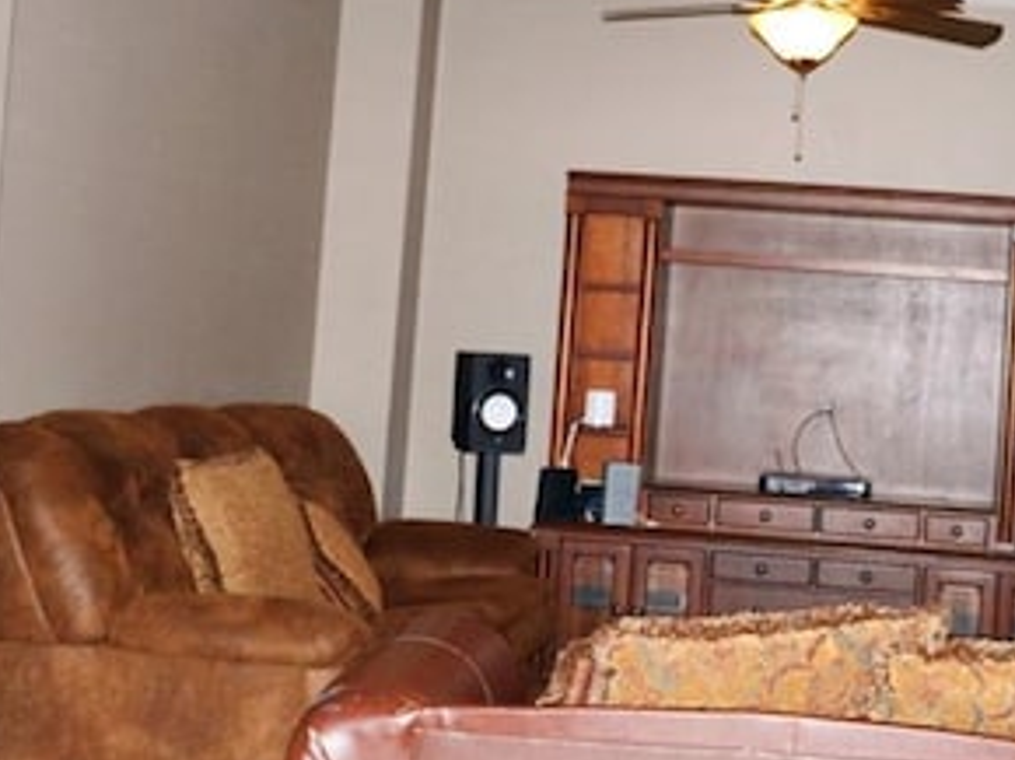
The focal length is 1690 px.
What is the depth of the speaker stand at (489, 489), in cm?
651.6
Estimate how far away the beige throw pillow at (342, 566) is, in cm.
489.5
